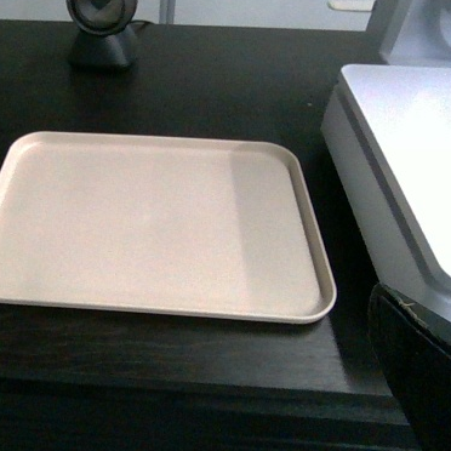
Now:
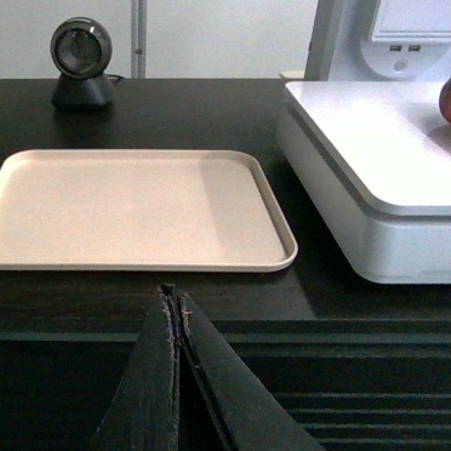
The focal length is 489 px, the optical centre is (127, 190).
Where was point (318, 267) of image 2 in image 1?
[356, 314]
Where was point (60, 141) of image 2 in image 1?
[74, 114]
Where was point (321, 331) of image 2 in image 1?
[354, 406]
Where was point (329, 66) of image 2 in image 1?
[396, 34]
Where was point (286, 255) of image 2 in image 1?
[322, 301]
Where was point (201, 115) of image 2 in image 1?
[237, 84]
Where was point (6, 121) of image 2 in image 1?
[16, 84]
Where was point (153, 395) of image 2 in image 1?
on the gripper
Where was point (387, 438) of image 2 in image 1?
out of view
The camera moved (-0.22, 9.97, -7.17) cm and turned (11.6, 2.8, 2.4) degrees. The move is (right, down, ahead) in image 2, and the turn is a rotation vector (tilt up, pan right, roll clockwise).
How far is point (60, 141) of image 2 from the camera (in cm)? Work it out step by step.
Match in image 1: (74, 114)
Lens distortion: small
With the camera's turn undone = (74, 114) rotated by (-11.6, -2.8, -2.4) degrees = (49, 216)
Disparity in y = 216 − 141 = 75 px
Pixels from centre = 216 − 190 = 26 px
Depth = (focal length × move down − pixels from centre × move ahead) ÷ disparity = (489 × 9.97 − 26 × (-7.17)) ÷ 75 = (4875.33 − (-186.42)) ÷ 75 = 5061.75 ÷ 75 = 67.5 cm
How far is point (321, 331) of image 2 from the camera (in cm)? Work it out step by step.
Match in image 1: (354, 406)
Lens distortion: small
With the camera's turn undone = (354, 406) rotated by (-11.6, -2.8, -2.4) degrees = (362, 520)
Disparity in y = 520 − 331 = 189 px
Pixels from centre = 520 − 190 = 330 px
Depth = (focal length × move down − pixels from centre × move ahead) ÷ disparity = (489 × 9.97 − 330 × (-7.17)) ÷ 189 = (4875.33 − (-2366.1)) ÷ 189 = 7241.43 ÷ 189 = 38.3 cm
